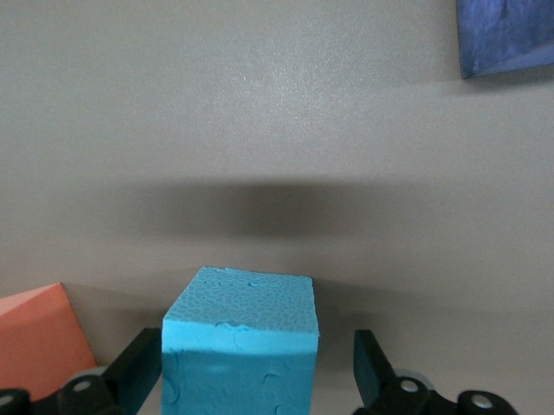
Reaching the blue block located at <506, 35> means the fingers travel 97mm to the right, 132mm up and 26mm back.
